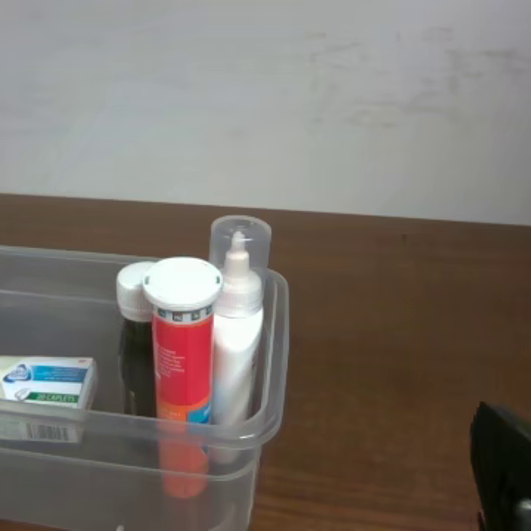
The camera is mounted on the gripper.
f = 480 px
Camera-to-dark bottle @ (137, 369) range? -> 25.7 centimetres
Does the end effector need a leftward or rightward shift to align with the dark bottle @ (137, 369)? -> left
